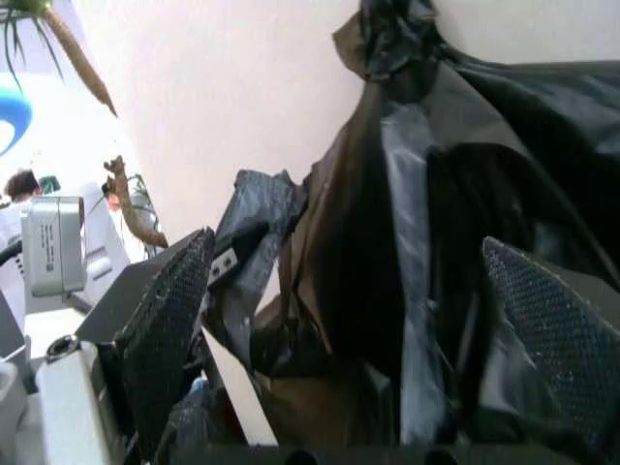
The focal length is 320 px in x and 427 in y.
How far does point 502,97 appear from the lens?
0.23 m

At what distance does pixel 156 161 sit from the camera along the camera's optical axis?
59.1cm

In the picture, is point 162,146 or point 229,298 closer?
point 229,298

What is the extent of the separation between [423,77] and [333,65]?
112 mm

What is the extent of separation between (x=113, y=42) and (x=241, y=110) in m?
0.31

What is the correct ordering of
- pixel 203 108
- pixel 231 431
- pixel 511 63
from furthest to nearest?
pixel 231 431 → pixel 203 108 → pixel 511 63

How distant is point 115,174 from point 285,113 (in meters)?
0.92

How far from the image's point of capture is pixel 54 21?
1.18 meters

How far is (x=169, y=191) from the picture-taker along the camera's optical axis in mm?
600

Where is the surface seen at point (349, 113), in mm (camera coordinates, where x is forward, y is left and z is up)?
(344, -46, 99)

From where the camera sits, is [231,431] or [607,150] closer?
[607,150]

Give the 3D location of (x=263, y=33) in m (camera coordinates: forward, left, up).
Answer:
(0.379, 0.053, 0.183)

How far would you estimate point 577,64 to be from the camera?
221mm

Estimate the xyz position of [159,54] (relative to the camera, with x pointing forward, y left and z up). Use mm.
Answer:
(499, 237, 216)

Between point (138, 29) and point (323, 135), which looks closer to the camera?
point (323, 135)

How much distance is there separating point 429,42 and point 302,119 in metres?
0.16

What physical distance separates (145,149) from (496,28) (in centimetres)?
58.4

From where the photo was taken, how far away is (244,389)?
26.03 inches

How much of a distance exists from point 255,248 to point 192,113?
32.2cm

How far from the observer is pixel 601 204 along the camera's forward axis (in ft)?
0.65

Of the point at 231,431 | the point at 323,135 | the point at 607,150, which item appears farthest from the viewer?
the point at 231,431

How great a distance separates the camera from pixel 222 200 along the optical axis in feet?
1.69

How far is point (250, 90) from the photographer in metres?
0.41
